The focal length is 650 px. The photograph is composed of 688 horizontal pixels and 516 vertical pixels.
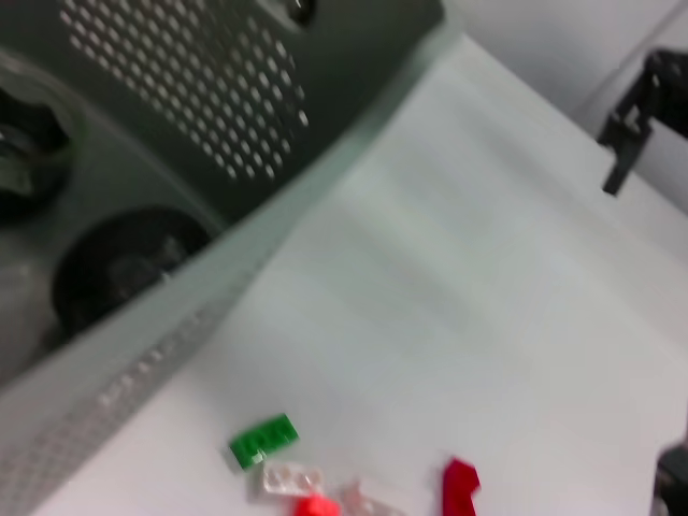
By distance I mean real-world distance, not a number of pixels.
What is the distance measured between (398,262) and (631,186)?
1.418 feet

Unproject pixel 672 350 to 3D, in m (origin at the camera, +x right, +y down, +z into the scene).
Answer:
(0.294, 0.078, 0.580)

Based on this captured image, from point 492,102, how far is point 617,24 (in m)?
0.195

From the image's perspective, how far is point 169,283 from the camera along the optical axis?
6.36 inches

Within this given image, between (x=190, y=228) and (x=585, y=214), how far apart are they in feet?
1.599

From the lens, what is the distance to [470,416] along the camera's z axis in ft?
1.332

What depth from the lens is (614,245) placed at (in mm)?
652

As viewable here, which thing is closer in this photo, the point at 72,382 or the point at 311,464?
the point at 72,382

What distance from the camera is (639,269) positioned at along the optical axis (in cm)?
64.7

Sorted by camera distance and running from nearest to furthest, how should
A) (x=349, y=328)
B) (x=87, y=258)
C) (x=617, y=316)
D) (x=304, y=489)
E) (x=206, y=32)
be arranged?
(x=87, y=258) → (x=304, y=489) → (x=206, y=32) → (x=349, y=328) → (x=617, y=316)

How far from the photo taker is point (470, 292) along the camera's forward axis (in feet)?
1.598

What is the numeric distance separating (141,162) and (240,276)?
24.6 centimetres

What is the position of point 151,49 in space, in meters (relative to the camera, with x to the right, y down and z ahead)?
(-0.105, -0.120, 0.372)

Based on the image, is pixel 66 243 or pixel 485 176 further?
pixel 485 176

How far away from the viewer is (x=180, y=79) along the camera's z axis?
0.374 m

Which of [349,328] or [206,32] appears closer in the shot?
[206,32]

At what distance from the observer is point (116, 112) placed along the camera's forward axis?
40.0cm

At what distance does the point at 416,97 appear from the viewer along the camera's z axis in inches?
25.20

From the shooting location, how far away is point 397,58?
0.304 m

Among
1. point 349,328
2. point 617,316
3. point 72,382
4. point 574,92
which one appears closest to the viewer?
point 72,382

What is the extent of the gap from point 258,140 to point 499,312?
0.232m

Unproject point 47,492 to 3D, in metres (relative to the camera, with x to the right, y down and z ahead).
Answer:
(-0.108, 0.086, 0.248)

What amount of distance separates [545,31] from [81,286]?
713 millimetres
